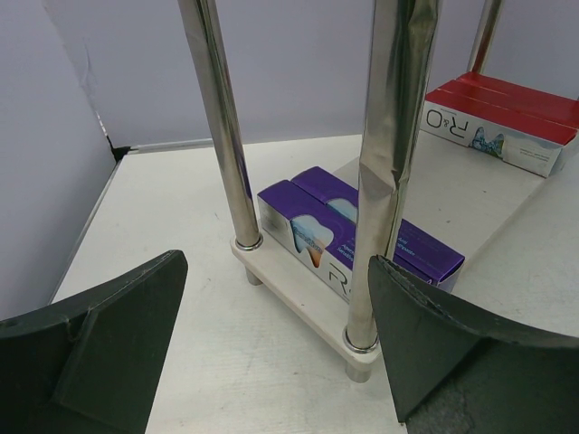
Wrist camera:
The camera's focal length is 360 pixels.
Question: How far forward of the tool tip is the purple carton @ (421, 253), along the tool axis?
A) 8.8 cm
B) 5.7 cm
Answer: A) 8.8 cm

Question: how far left or right do the fingers have to go to be in line with the purple carton @ (421, 253)
A) left 11.6 cm
B) right 11.6 cm
Answer: B) right 11.6 cm

